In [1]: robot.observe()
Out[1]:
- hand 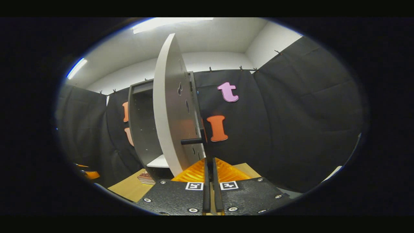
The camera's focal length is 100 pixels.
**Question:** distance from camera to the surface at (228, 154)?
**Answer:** 35.6 in

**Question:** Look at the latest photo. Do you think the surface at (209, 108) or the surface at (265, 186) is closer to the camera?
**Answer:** The surface at (265, 186)

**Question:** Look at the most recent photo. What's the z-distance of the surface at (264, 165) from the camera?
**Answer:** 34.9 in

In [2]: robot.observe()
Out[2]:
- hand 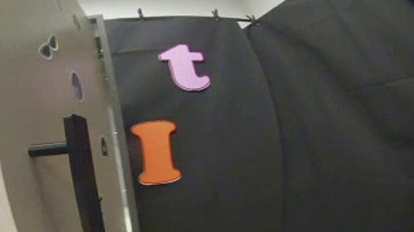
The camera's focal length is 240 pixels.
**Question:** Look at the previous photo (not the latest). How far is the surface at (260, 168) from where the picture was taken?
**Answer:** 35.1 in

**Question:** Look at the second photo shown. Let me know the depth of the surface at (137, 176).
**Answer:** 34.3 in

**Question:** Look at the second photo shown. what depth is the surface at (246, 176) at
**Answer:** 38.3 in

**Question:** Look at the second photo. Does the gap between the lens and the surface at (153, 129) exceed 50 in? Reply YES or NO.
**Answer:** NO

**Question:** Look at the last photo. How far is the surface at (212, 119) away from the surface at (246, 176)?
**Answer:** 11.6 in

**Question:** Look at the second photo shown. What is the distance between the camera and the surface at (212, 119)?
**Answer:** 38.2 in

